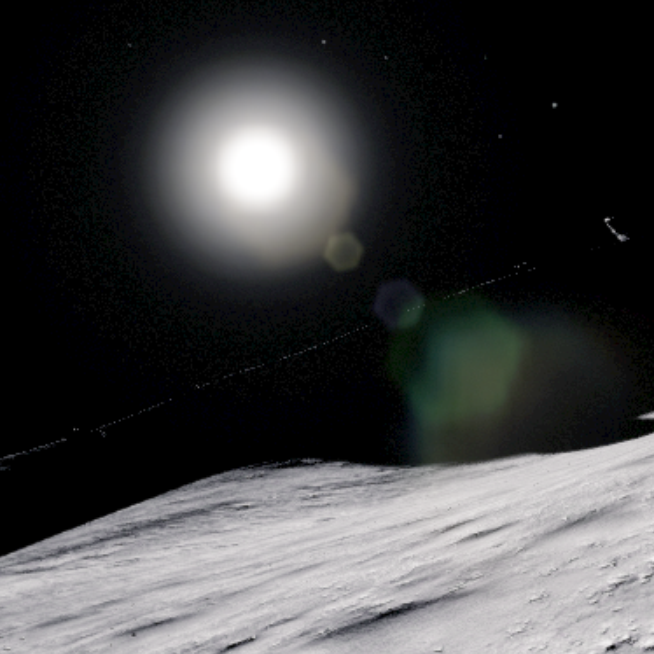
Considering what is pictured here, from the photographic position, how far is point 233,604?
21.3 ft

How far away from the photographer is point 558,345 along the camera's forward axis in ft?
243

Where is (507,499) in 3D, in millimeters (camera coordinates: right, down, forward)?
(2430, 2266, 7483)

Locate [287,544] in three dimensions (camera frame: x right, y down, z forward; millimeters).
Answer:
(-751, 4538, 12343)

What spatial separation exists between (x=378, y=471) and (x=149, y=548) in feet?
50.9

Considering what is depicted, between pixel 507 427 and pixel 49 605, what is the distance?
102ft

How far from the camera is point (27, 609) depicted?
1309 centimetres

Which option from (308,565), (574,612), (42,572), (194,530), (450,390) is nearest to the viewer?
(574,612)

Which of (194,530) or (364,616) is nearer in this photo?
(364,616)

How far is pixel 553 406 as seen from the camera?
39581 millimetres

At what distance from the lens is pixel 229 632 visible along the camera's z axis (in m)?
4.99

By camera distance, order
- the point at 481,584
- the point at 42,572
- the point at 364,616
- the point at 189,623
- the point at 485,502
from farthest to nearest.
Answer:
the point at 42,572 > the point at 485,502 > the point at 189,623 > the point at 364,616 > the point at 481,584

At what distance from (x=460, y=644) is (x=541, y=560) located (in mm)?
1154

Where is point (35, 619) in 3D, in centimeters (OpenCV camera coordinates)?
(-508, 514, 1088)

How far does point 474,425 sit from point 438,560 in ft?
127

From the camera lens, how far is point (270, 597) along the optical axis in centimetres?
607

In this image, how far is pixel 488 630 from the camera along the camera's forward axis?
9.04ft

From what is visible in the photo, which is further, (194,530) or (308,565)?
(194,530)

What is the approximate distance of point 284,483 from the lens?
35430 mm

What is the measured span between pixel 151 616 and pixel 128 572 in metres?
9.24

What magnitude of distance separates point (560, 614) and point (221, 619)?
4048 millimetres

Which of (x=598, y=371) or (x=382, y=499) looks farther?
(x=598, y=371)

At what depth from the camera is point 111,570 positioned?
17106mm
